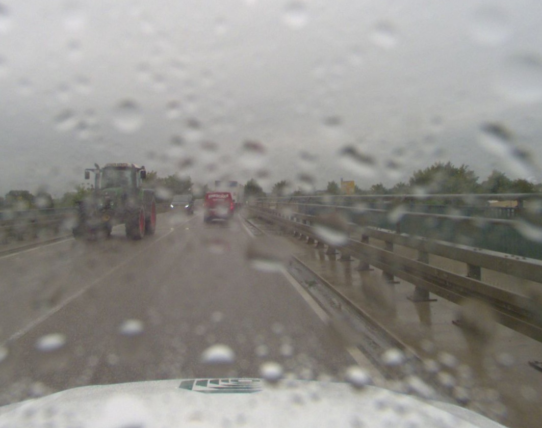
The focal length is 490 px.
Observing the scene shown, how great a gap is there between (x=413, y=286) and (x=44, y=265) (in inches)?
311

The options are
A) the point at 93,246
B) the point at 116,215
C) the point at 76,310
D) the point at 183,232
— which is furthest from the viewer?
the point at 183,232

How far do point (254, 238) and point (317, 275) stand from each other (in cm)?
850

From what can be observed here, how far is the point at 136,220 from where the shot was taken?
18.3m

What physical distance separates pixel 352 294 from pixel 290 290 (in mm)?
1053

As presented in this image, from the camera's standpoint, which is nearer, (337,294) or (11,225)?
(337,294)

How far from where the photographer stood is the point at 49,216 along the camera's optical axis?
781 inches

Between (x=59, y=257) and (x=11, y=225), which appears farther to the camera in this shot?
(x=11, y=225)

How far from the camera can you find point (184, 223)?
2918 centimetres

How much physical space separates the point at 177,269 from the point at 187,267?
47 centimetres

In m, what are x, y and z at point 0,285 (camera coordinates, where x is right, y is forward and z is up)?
(-4.78, 8.24, -1.24)

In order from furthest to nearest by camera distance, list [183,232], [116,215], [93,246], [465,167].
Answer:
[465,167], [183,232], [116,215], [93,246]

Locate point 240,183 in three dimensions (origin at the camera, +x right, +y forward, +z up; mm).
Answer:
(-4321, 64239, 3933)

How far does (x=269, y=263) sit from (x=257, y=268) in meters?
0.84

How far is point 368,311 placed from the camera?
6.30 meters

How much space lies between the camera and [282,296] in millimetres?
7330

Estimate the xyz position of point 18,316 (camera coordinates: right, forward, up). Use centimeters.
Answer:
(-323, 599, -128)

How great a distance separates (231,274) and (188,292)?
2086 mm

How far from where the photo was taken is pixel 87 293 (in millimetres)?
7399

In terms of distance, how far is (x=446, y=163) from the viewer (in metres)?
72.4

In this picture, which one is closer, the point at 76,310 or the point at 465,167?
the point at 76,310

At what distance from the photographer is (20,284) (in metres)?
8.30

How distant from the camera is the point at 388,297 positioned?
698cm
